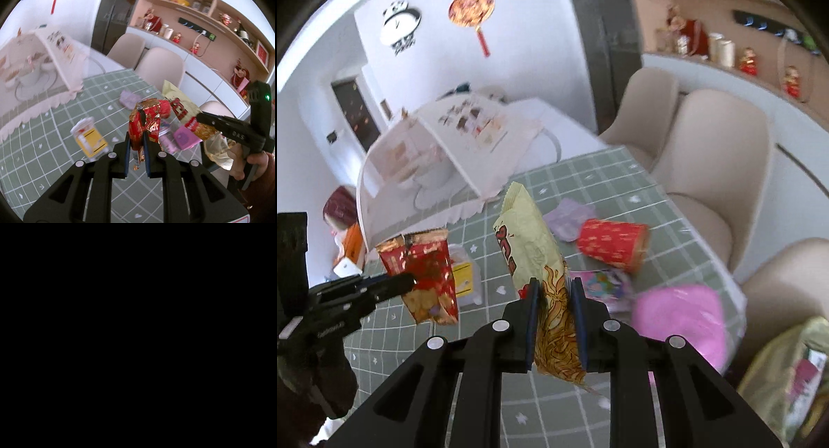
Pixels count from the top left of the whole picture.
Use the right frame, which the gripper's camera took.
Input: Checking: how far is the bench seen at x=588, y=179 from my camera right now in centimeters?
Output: 42.6 cm.
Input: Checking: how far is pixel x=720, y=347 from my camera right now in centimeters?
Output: 11.1 cm.
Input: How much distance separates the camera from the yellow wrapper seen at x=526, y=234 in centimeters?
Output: 13.9 cm.
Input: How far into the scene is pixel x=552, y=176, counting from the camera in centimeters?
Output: 45.9 cm.
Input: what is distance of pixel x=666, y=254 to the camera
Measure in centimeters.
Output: 27.7 cm.
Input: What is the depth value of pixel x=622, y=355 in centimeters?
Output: 5.9 cm.
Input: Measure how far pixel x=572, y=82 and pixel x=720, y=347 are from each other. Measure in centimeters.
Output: 212.4 cm.
